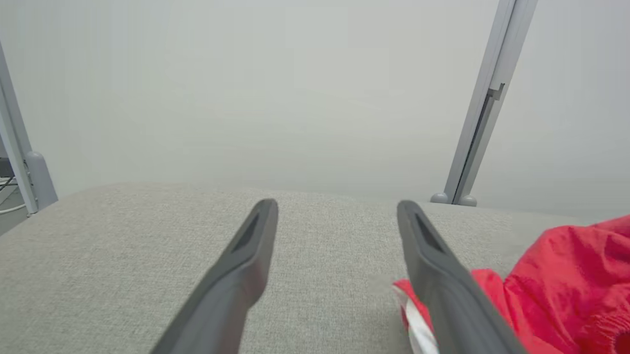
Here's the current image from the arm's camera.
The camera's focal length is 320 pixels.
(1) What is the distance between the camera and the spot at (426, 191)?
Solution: 72.4 cm.
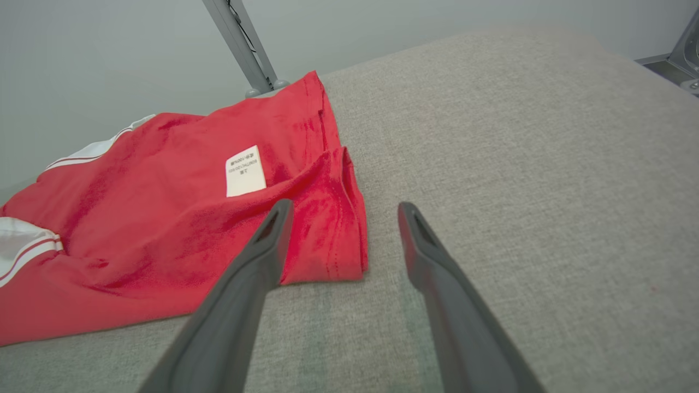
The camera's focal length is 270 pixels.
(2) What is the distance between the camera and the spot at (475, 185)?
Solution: 16.8 cm.
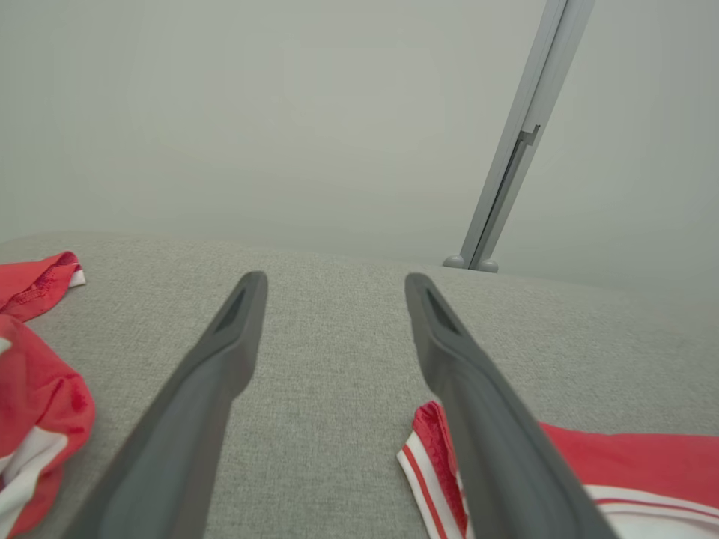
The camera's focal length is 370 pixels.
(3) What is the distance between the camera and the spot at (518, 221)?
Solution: 70.1 cm.
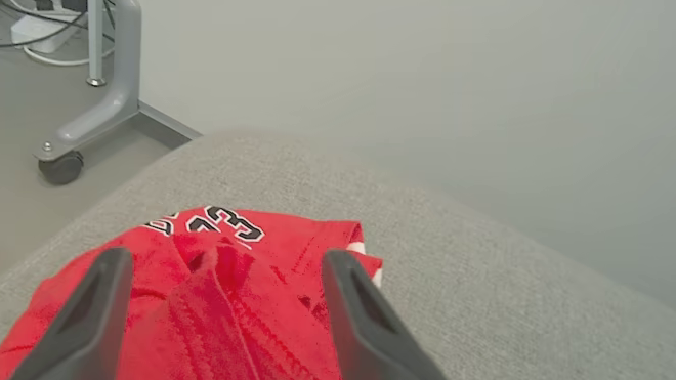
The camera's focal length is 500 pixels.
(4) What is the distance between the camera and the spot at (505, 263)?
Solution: 33.1 cm.
